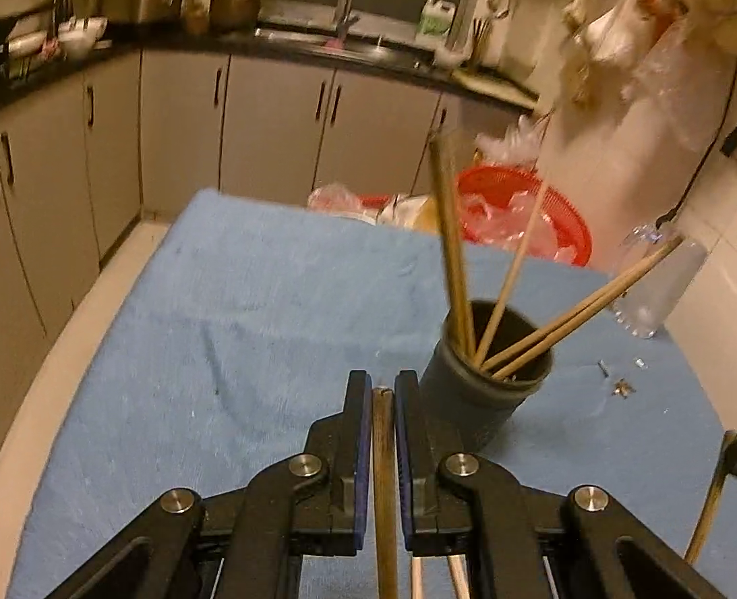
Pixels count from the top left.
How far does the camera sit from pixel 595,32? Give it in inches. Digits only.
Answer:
29
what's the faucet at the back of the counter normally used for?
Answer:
It's used to run water into the sink for washing.
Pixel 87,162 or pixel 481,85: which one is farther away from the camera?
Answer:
pixel 481,85
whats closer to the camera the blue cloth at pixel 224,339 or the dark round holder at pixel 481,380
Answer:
dark round holder
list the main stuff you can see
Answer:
Gripper, wooden sticks, dark cup, blue-covered table, red basket, clear container, cabinets
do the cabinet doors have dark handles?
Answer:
Yes, the cabinet doors have dark handles.
